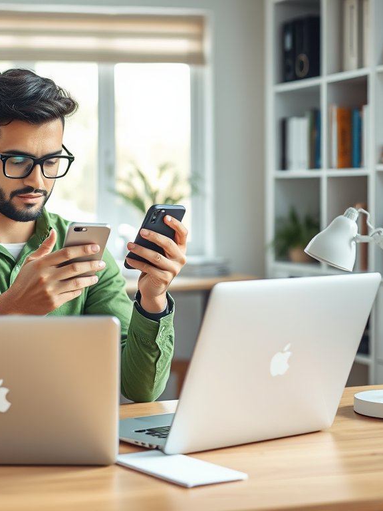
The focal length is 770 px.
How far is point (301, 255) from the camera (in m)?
3.852
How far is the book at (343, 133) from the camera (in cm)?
349.8
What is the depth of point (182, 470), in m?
1.193
